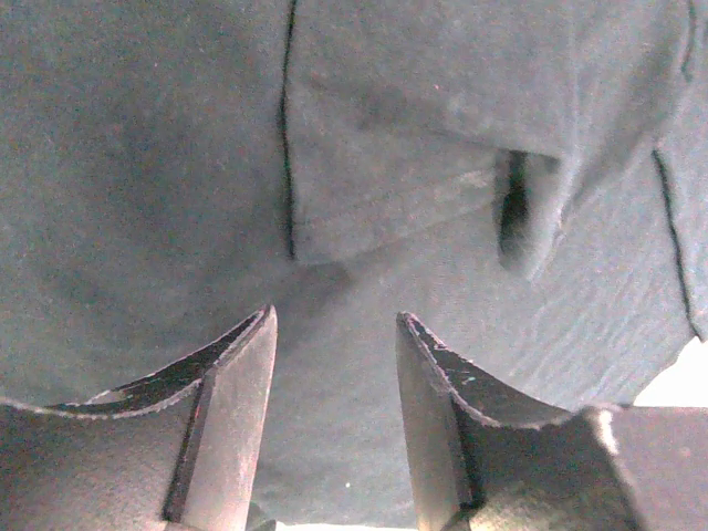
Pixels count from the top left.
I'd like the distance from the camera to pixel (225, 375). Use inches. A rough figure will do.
Maybe 4 inches.
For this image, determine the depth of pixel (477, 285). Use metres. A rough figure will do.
Roughly 0.24 metres.
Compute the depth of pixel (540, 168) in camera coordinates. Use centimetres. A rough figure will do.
I'd estimate 17 centimetres.
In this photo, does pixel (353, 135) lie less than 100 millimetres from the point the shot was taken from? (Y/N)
N
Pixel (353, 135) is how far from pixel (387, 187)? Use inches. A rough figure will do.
They're about 1 inch apart.
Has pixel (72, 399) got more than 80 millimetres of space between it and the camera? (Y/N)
Y
